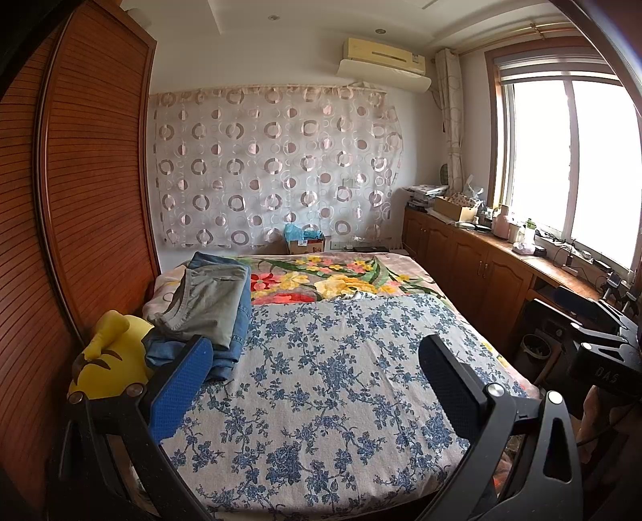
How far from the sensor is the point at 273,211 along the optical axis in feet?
6.873

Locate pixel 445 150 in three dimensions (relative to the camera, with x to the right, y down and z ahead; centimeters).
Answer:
(131.8, -121.2, 203.8)

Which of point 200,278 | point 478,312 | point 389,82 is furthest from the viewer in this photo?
point 389,82

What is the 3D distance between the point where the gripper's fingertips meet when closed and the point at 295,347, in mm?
356

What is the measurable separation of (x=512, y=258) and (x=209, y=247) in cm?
235.1

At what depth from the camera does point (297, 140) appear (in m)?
1.874

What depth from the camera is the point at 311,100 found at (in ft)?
5.719

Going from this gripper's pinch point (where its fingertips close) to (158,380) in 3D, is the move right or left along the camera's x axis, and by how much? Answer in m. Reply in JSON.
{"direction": "left", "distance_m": 0.058}

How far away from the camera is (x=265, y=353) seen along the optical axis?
44.3 cm

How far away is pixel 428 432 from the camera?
280mm

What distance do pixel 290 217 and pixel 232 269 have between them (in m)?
1.720

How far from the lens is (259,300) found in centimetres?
106.5

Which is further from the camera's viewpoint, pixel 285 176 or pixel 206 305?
pixel 285 176

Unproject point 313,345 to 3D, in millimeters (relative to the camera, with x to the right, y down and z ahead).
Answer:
(-4, 147, 472)

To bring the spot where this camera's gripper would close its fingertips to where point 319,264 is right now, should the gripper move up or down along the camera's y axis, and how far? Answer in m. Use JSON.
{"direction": "up", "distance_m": 0.070}

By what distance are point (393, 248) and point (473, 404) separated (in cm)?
243.6

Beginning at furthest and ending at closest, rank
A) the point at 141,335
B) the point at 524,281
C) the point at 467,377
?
1. the point at 524,281
2. the point at 141,335
3. the point at 467,377

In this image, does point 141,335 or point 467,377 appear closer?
point 467,377

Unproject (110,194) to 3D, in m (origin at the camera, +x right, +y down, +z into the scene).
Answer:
(-0.824, -0.307, 0.709)

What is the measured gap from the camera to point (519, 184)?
4.544ft

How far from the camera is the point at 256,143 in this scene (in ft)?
5.986

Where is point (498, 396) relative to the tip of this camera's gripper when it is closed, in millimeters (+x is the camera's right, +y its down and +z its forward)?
(62, 8, -72)

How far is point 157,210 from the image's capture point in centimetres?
188.1

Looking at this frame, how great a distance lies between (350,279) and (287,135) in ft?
4.452

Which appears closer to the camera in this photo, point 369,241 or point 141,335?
point 141,335

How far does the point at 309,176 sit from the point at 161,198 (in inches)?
52.72

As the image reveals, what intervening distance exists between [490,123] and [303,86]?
1.614 meters
